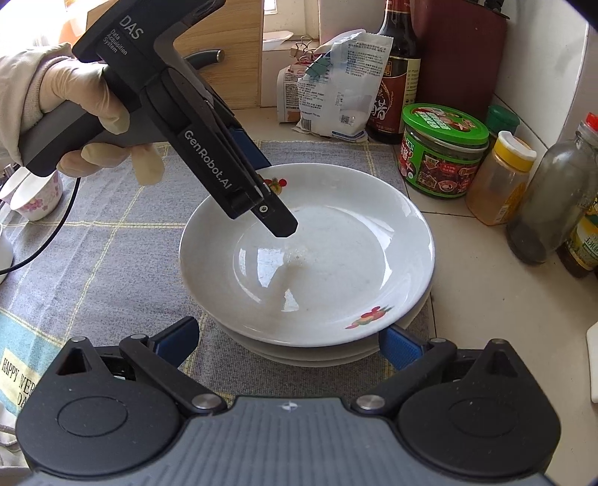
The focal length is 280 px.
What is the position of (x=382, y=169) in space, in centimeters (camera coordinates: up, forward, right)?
(10.6, 31.3, 11.3)

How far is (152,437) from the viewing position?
41 millimetres

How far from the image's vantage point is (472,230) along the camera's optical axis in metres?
0.252

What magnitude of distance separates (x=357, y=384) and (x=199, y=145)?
17.7 cm

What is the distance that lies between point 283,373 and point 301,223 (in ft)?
0.381

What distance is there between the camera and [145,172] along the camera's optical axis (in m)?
0.166

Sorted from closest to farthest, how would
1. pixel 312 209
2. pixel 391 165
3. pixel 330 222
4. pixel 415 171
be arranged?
pixel 330 222, pixel 312 209, pixel 415 171, pixel 391 165

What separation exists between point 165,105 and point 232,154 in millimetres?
41

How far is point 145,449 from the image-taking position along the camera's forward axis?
38 millimetres

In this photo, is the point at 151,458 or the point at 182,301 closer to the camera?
the point at 151,458

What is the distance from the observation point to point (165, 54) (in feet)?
0.360

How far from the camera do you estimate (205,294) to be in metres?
0.160

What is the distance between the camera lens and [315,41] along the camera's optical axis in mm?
402

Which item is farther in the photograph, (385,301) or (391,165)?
(391,165)

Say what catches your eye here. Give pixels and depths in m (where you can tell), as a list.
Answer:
- small flowered cup (37,193)
- yellow-capped spice jar (501,180): 0.216 m
- dark sauce bottle (398,71): 0.261 m
- tiled counter (486,298): 0.206 m
- green-lidded jar (445,148): 0.230 m
- grey checked cloth (123,261): 0.257 m

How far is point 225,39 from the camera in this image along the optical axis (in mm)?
282

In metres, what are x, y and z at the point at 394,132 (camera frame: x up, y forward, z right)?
(0.169, 0.334, 0.143)

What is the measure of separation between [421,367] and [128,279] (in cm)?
26.3
